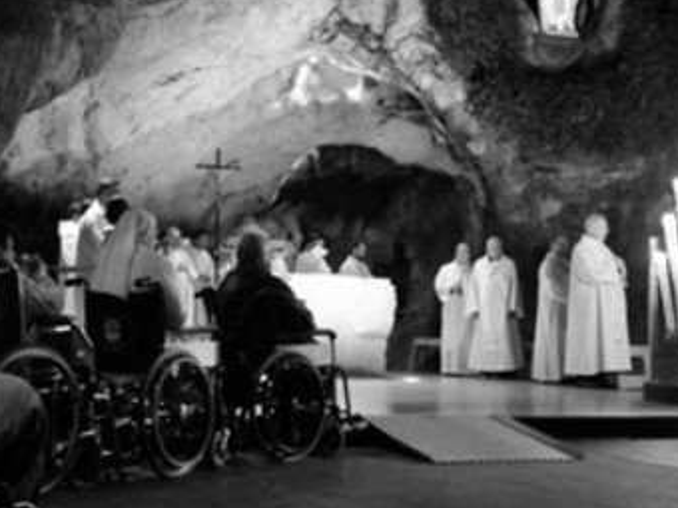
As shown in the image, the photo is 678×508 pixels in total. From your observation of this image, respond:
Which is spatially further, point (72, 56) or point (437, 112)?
point (437, 112)

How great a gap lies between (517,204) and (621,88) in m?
2.05

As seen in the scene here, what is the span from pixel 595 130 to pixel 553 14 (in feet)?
4.97

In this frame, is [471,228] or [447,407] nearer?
[447,407]

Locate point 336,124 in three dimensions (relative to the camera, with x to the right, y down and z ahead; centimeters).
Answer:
(-4, -176, 1639)

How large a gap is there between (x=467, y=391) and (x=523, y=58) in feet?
16.4

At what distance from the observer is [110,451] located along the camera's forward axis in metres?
5.63

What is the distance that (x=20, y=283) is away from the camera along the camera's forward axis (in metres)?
5.18

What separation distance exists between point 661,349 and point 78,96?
22.3ft

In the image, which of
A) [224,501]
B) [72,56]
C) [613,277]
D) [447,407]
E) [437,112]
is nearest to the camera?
[224,501]

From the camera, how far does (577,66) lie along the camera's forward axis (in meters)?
14.4

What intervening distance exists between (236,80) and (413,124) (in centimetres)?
310

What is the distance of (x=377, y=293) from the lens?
41.7 feet

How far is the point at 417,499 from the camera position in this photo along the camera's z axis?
5.00 metres

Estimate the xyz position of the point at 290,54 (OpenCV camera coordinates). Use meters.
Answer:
(-0.57, -2.35, 14.19)

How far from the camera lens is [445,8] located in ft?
44.7

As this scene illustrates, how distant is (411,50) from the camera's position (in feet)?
46.1

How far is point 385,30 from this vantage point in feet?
45.4

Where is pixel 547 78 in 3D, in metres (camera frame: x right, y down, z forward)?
(2.43, -2.06, 14.32)

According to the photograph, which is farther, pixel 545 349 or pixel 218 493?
pixel 545 349

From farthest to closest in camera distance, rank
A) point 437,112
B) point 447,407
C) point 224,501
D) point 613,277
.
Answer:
point 437,112 > point 613,277 > point 447,407 > point 224,501

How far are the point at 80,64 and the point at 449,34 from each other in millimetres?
4918

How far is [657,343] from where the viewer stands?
11.1 metres
